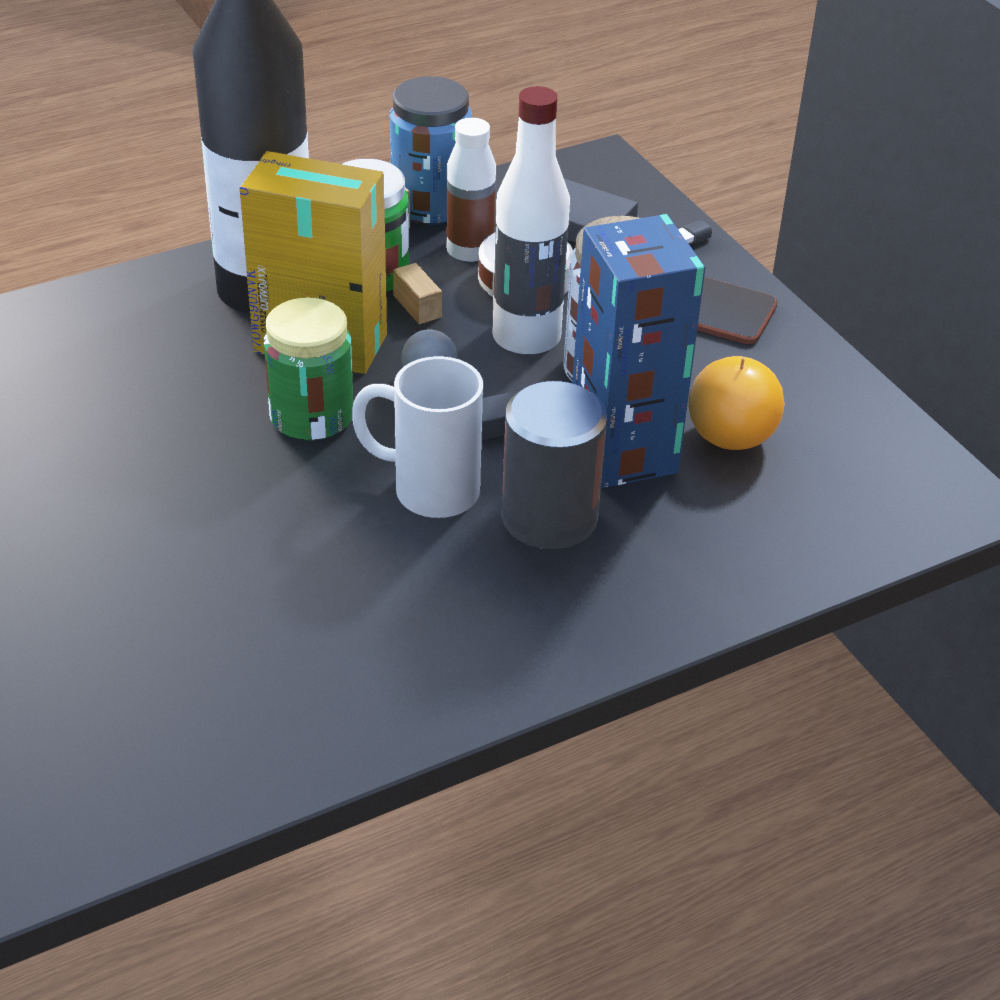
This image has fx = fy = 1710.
<question>How far does the camera sit from the block at pixel [417, 293]? Answer in a sentence.</question>
<answer>That's 1.48 meters.</answer>
<question>Depth estimate for the point at [259, 856], please. Tell me briefly.</question>
<answer>Roughly 1.10 meters from the viewpoint.</answer>
<question>How far is the point at [403, 274] from where the picture was taken? Tell me briefly.</question>
<answer>Looks like 1.50 meters.</answer>
<question>What depth would a depth sensor at the camera report for the can at pixel [553, 464]? Tell me briefly.</question>
<answer>Looks like 1.23 meters.</answer>
<question>Work out how far the jar at pixel [426, 141] is from the camera's viewpoint. Tell me briefly.</question>
<answer>Close to 1.55 meters.</answer>
<question>Using depth, how far is the jar at pixel [426, 141] from the can at pixel [553, 464]? Tell me briefly.</question>
<answer>Best guess: 0.45 meters.</answer>
<question>Work out how far the box at pixel [638, 341] is from the camera's viewpoint. Tell me briefly.</question>
<answer>About 1.25 meters.</answer>
